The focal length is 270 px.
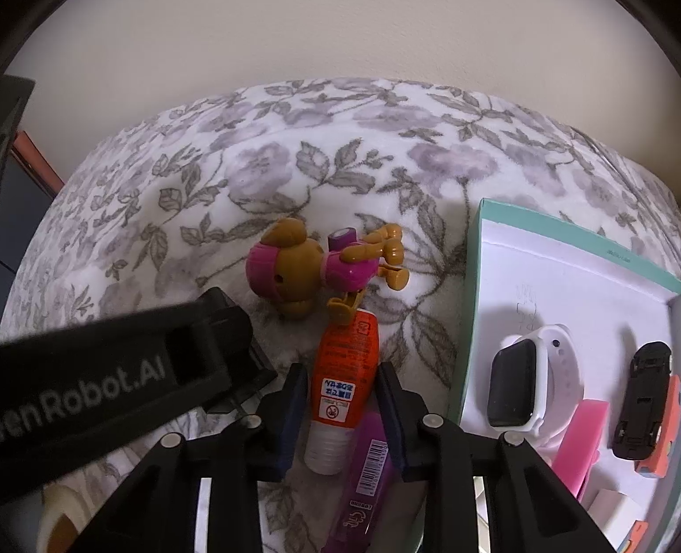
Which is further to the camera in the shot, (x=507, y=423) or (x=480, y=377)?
(x=480, y=377)

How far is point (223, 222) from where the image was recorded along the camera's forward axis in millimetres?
187

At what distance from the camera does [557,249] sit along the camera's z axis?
129 mm

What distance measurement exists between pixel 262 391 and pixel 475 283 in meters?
0.114

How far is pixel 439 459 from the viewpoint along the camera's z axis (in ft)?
0.185

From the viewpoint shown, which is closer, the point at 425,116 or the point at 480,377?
the point at 480,377

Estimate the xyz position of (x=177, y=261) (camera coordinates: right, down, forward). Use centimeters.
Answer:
(-12.2, -1.3, 17.7)

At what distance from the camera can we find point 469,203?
0.164 metres

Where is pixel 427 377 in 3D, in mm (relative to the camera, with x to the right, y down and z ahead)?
(42, 48, 120)

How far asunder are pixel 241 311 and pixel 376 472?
94 millimetres

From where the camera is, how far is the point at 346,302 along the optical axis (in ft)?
0.390

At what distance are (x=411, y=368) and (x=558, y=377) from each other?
8.2 cm

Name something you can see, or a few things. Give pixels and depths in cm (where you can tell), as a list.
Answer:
- white smartwatch (525, 381): 8.2 cm
- black toy car (645, 399)
- pink block (587, 434)
- tape roll (62, 514)
- teal-rimmed box (472, 298): 10.7 cm
- orange glue tube (344, 377): 10.7 cm

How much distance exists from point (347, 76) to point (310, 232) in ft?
0.865

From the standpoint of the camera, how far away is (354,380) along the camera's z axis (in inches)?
4.19

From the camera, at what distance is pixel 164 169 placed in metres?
0.250

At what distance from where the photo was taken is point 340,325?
11.9cm

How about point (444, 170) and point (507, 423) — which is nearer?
point (507, 423)
